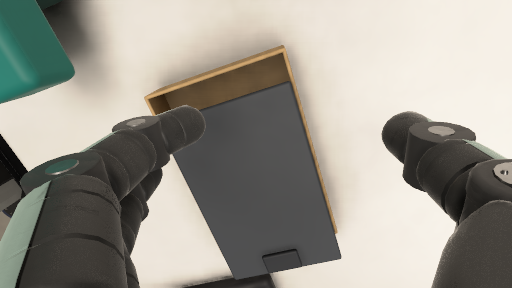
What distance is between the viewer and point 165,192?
30.2 cm

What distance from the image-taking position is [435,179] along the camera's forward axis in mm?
102

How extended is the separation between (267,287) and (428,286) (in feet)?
0.64

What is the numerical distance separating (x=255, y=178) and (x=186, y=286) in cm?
21.5

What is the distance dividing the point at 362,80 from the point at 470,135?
14.1 cm

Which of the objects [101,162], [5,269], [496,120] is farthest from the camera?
[496,120]

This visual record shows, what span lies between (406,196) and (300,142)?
145 mm

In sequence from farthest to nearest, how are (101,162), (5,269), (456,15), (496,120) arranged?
1. (496,120)
2. (456,15)
3. (101,162)
4. (5,269)

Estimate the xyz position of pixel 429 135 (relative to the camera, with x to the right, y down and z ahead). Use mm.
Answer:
(72, -4, 115)

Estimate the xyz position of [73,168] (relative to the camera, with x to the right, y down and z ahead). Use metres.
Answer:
(-0.059, 0.008, 0.088)

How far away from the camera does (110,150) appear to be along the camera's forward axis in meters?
0.10

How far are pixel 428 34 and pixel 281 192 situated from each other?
0.584 feet

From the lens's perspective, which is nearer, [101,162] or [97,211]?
[97,211]

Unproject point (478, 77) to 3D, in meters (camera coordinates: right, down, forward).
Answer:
(0.190, -0.057, 0.235)

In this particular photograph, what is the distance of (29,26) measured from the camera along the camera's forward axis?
175 mm

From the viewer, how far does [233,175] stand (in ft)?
0.79

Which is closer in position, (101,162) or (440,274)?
(440,274)

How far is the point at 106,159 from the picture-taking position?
0.324ft

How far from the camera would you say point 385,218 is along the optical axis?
29.7cm

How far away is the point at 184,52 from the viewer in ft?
0.79

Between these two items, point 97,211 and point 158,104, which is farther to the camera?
point 158,104

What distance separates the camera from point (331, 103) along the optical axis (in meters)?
0.25
